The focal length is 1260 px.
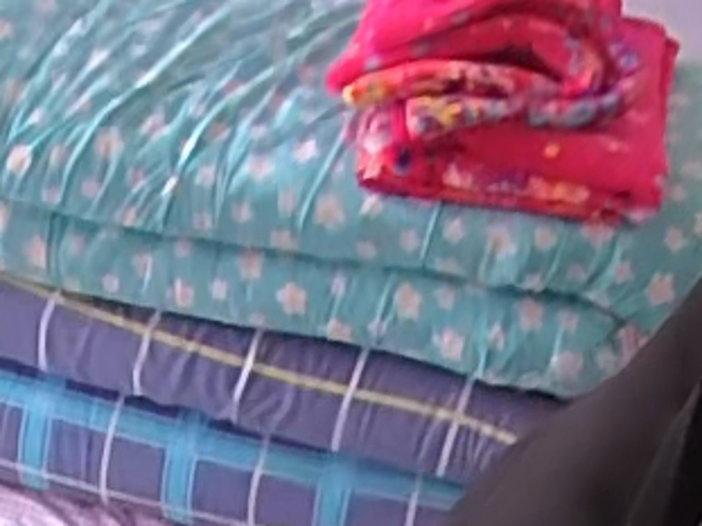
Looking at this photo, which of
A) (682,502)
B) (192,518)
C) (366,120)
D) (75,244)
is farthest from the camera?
(192,518)

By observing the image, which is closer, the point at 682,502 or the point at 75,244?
the point at 682,502

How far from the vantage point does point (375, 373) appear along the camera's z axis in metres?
1.18

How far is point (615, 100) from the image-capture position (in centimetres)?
104.8

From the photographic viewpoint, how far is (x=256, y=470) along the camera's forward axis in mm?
1255

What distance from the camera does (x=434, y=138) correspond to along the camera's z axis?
104.2 centimetres

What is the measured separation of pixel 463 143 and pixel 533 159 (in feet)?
0.19

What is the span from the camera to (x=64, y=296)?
3.982 feet

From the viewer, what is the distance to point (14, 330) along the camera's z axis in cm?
128.8

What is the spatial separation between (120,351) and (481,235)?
40.4cm

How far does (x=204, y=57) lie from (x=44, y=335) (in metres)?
0.32

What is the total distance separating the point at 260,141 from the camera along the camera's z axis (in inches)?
45.22

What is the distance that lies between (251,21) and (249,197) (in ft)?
0.83

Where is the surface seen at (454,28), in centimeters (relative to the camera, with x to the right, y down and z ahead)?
(8.8, -19.9, 106.9)

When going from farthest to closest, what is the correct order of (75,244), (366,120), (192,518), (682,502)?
1. (192,518)
2. (75,244)
3. (366,120)
4. (682,502)

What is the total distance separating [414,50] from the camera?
107.8cm

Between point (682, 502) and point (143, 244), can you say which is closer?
point (682, 502)

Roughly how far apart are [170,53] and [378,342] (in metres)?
0.35

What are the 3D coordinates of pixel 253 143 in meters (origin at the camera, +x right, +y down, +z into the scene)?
(-0.088, -0.109, 1.144)

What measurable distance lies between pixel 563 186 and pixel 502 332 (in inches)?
5.80

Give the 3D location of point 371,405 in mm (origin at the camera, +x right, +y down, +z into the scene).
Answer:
(19, 134, 1194)

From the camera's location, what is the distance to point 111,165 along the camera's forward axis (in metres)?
1.14

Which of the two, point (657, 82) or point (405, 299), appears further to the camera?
point (657, 82)
